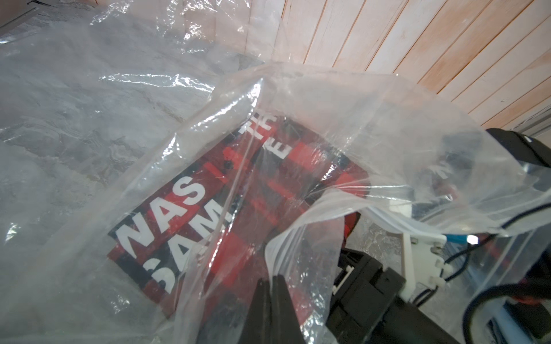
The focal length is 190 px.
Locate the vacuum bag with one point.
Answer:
[298,89]

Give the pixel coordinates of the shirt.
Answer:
(238, 191)

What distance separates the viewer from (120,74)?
0.31 m

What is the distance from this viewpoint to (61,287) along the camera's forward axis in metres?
0.18

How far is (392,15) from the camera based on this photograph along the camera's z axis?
1.217ft

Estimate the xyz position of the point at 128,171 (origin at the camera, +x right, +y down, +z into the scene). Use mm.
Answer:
(-179, -3, 241)

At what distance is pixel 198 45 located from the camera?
0.40m

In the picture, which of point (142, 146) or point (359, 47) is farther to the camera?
point (359, 47)

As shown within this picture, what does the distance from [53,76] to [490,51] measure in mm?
784

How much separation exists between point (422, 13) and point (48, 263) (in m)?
0.64

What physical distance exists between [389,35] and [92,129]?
0.54 metres

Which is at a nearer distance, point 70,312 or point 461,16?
point 70,312

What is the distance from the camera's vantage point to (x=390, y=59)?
42.8 centimetres

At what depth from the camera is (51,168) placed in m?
0.22

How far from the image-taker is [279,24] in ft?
1.30

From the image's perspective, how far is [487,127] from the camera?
524 mm

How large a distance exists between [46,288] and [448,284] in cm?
46.5

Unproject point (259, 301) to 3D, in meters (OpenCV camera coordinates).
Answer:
(-0.005, 0.047, 0.076)

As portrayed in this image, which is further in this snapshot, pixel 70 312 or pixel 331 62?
pixel 331 62
